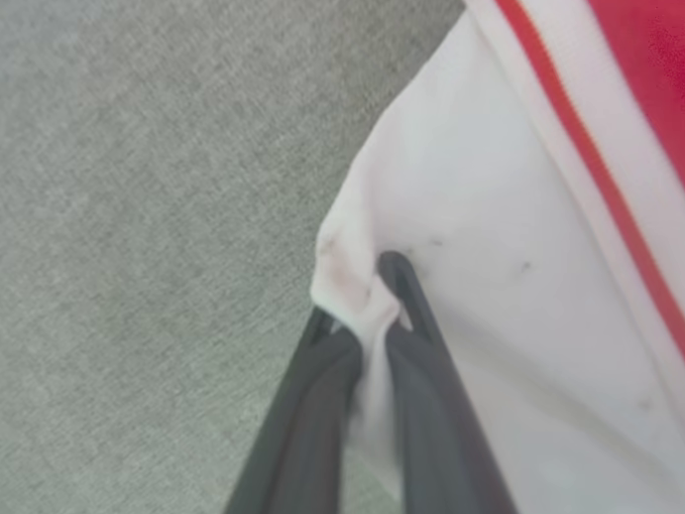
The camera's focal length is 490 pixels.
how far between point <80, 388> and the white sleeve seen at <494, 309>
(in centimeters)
11.7
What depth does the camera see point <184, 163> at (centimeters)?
12.1
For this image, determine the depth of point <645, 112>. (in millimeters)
86
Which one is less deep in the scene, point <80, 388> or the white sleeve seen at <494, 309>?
white sleeve seen at <494, 309>
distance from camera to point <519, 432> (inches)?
4.2
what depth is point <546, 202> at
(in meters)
0.096
